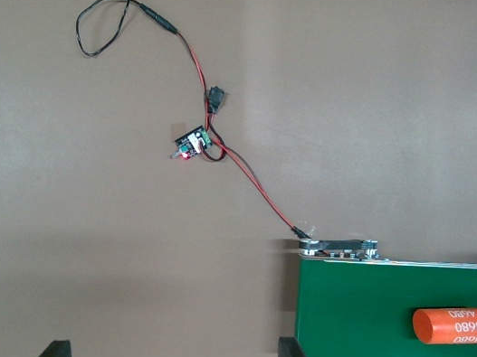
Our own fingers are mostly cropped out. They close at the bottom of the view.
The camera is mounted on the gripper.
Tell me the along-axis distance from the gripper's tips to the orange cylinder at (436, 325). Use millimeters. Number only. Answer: 284
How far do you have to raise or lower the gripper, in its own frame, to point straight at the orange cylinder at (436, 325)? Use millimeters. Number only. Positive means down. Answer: 110
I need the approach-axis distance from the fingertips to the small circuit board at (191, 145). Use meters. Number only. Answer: 0.39
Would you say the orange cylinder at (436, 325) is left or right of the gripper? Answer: right
